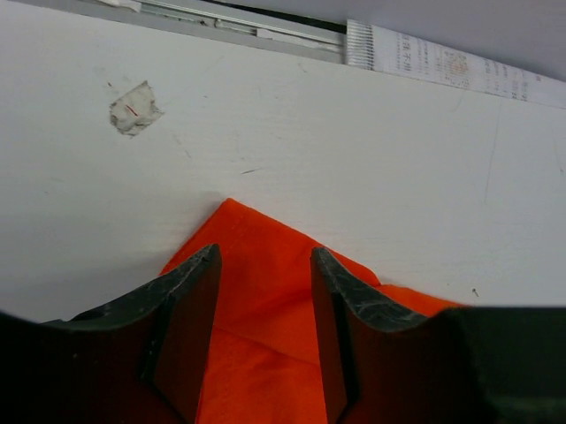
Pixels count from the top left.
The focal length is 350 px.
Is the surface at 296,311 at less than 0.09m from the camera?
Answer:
no
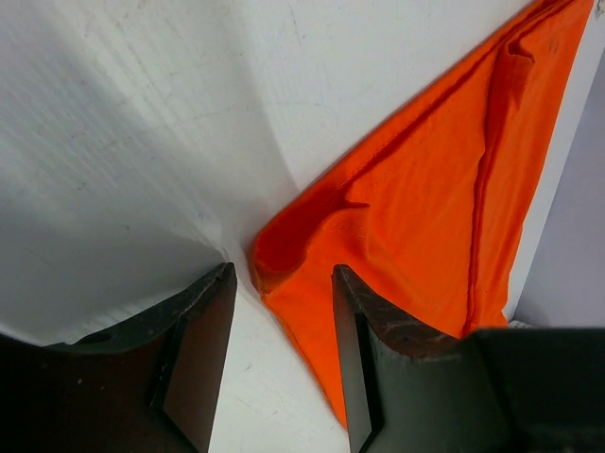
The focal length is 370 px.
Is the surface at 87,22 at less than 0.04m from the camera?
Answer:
no
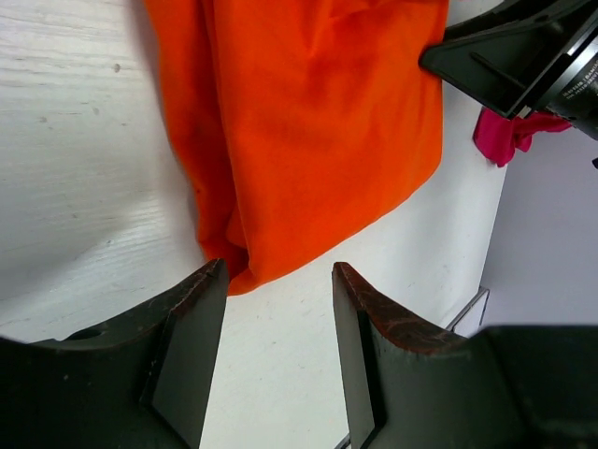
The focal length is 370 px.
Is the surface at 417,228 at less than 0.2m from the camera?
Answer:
no
